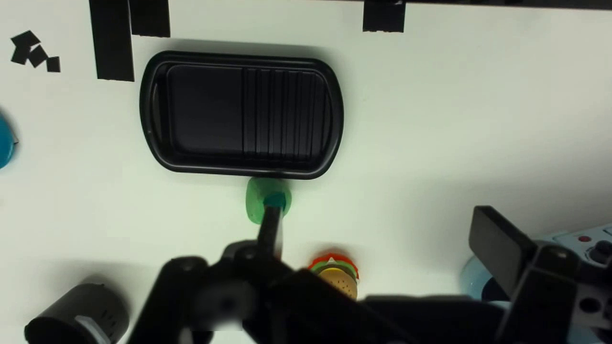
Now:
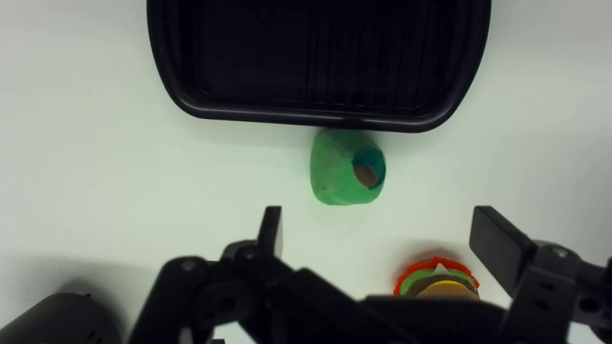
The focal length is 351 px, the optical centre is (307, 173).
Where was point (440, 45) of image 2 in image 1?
[321, 126]
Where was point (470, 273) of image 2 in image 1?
[352, 263]
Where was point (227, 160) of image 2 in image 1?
[194, 195]
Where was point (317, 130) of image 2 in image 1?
[251, 175]
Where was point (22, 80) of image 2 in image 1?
[56, 145]
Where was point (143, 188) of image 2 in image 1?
[139, 213]
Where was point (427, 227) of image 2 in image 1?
[324, 234]
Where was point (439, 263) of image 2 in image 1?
[331, 257]
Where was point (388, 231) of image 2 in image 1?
[300, 238]
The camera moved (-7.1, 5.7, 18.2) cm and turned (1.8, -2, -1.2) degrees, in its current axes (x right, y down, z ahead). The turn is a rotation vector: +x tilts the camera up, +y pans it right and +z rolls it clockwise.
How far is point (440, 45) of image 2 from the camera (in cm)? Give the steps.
Match in image 1: (321, 126)
Lens distortion: small
Corrected for the turn = (321, 126) rotated by (-1.8, 2, 1.2) degrees = (334, 138)
Shift in x = 334 - 440 = -106 px
Pixels from centre = 334 - 307 = 27 px
Depth = (focal length · move right - pixels from centre · move ahead) / shift = (351 · (-7.1) - 27 · 18.2) / (-106) = (-2492.1 - 491.4) / (-106) = -2983.5 / (-106) = 28.1 cm
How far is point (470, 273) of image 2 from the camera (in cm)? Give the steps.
Match in image 1: (352, 263)
Lens distortion: small
Corrected for the turn = (352, 263) rotated by (-1.8, 2, 1.2) degrees = (363, 276)
Shift in x = 363 - 470 = -107 px
Pixels from centre = 363 - 307 = 56 px
Depth = (focal length · move right - pixels from centre · move ahead) / shift = (351 · (-7.1) - 56 · 18.2) / (-107) = (-2492.1 - 1019.2) / (-107) = -3511.3 / (-107) = 32.8 cm
